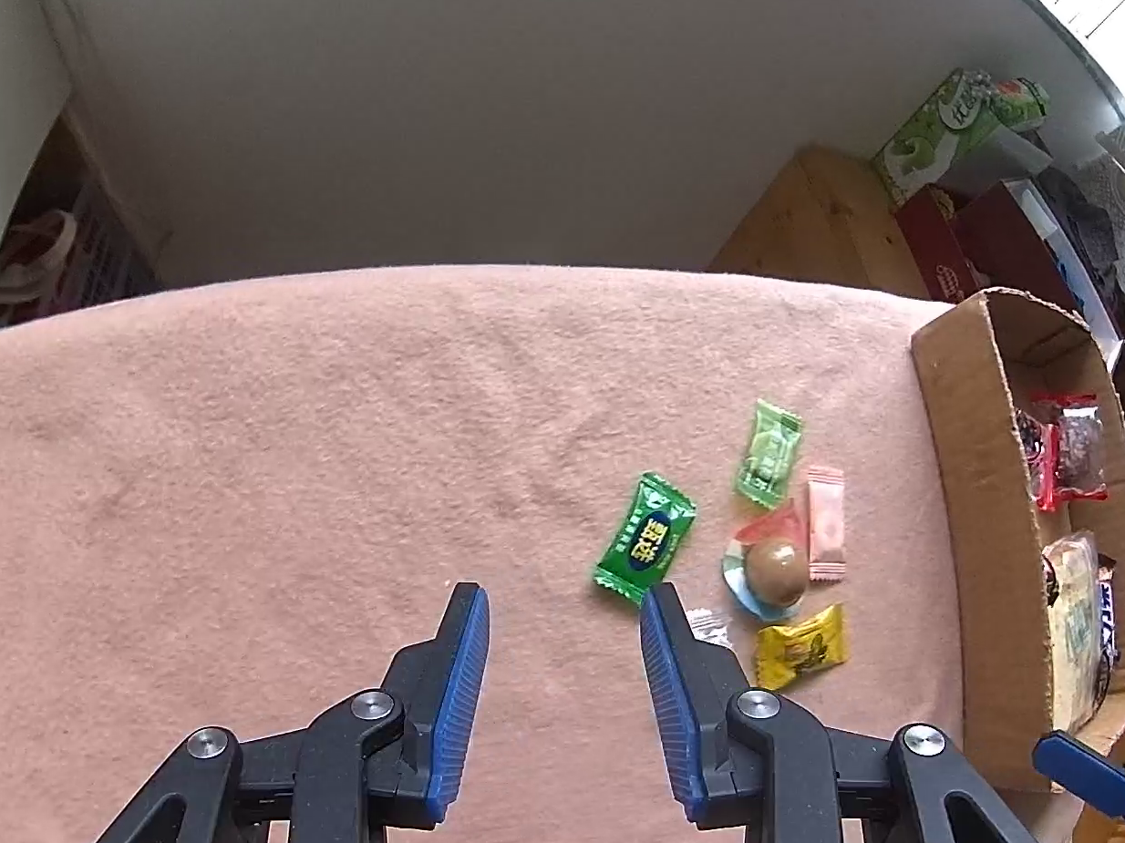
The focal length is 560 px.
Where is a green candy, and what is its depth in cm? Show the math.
Position in the image: (638, 558)
Opposite edges: (619, 594), (673, 486)
Size in the image = sqrt((673 - 619)^2 + (594 - 486)^2) = 121 px
Real size ≈ 4.6 cm
Distance = focal length * real size / size in the image = 560 * 4.6 / 121 = 21.3 cm
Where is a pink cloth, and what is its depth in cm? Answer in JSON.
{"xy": [131, 525], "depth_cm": 16.1}
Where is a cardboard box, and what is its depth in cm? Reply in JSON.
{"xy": [983, 332], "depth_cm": 21.1}
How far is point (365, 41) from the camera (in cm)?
44.0
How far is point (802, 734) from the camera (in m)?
0.070
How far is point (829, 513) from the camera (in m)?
0.223
